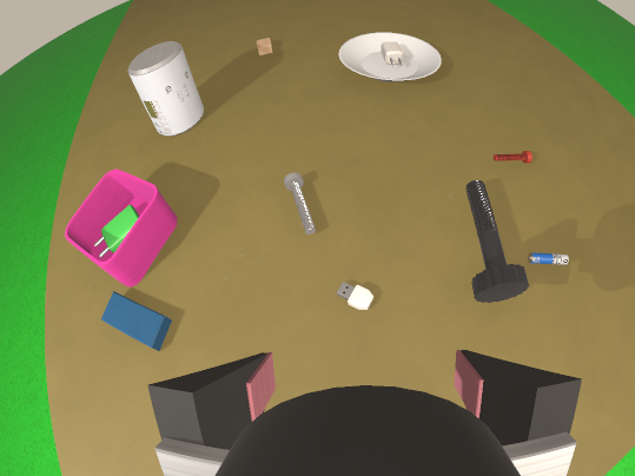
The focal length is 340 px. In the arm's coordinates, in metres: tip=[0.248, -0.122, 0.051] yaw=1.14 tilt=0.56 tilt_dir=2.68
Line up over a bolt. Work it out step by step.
Bolt: at (494, 278)
Spot straight below the gripper: (361, 394)
Gap right in the image ≈ 0.103 m
Gap up in the image ≈ 0.079 m
Image right, in the arm's axes = (cos(yaw), sin(yaw)) = (cos(1.14), sin(1.14)) = (0.418, 0.909)
Image up, in the arm's axes = (-sin(yaw), cos(yaw)) = (-0.909, 0.418)
Move = gap right * image right + gap up * image up = 0.103 * (0.418, 0.909) + 0.079 * (-0.909, 0.418) = (-0.029, 0.127) m
Goal = tip + move = (0.248, -0.122) + (-0.029, 0.127) = (0.219, 0.005) m
Distance to move = sqrt((-0.029)^2 + 0.127^2) = 0.130 m
Lined up already (within 0.02 m)? 0.130 >= 0.02, so no
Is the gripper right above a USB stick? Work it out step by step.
USB stick: at (356, 296)
Spot straight below the gripper: (361, 394)
Gap right in the image ≈ -0.004 m
Gap up in the image ≈ 0.081 m
Image right, in the arm's axes = (cos(yaw), sin(yaw)) = (cos(1.14), sin(1.14)) = (0.418, 0.909)
Image up, in the arm's axes = (-sin(yaw), cos(yaw)) = (-0.909, 0.418)
Move = gap right * image right + gap up * image up = -0.004 * (0.418, 0.909) + 0.081 * (-0.909, 0.418) = (-0.075, 0.030) m
Goal = tip + move = (0.248, -0.122) + (-0.075, 0.030) = (0.173, -0.092) m
Distance to move = sqrt((-0.075)^2 + 0.030^2) = 0.081 m
Lined up (within 0.02 m)? 0.081 >= 0.02, so no
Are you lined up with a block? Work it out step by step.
Block: at (137, 321)
Spot straight below the gripper: (361, 394)
Gap right in the image ≈ -0.202 m
Gap up in the image ≈ 0.047 m
Image right, in the arm's axes = (cos(yaw), sin(yaw)) = (cos(1.14), sin(1.14)) = (0.418, 0.909)
Image up, in the arm's axes = (-sin(yaw), cos(yaw)) = (-0.909, 0.418)
Move = gap right * image right + gap up * image up = -0.202 * (0.418, 0.909) + 0.047 * (-0.909, 0.418) = (-0.127, -0.164) m
Goal = tip + move = (0.248, -0.122) + (-0.127, -0.164) = (0.121, -0.286) m
Distance to move = sqrt((-0.127)^2 + (-0.164)^2) = 0.207 m
Lined up (within 0.02 m)? 0.207 >= 0.02, so no
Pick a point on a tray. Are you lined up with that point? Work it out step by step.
Tray: at (138, 238)
Spot straight below the gripper: (361, 394)
Gap right in the image ≈ -0.209 m
Gap up in the image ≈ 0.120 m
Image right, in the arm's axes = (cos(yaw), sin(yaw)) = (cos(1.14), sin(1.14)) = (0.418, 0.909)
Image up, in the arm's axes = (-sin(yaw), cos(yaw)) = (-0.909, 0.418)
Move = gap right * image right + gap up * image up = -0.209 * (0.418, 0.909) + 0.120 * (-0.909, 0.418) = (-0.196, -0.140) m
Goal = tip + move = (0.248, -0.122) + (-0.196, -0.140) = (0.052, -0.262) m
Distance to move = sqrt((-0.196)^2 + (-0.140)^2) = 0.241 m
Lined up (within 0.02 m)? 0.241 >= 0.02, so no
